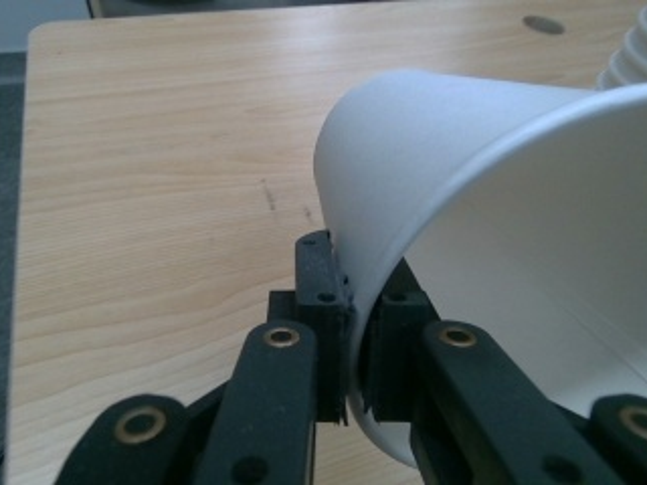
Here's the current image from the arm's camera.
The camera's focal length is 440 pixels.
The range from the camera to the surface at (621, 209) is 0.13m.
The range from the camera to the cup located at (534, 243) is 0.17m.
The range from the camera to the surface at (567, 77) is 0.45m.
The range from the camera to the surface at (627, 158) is 0.12m.
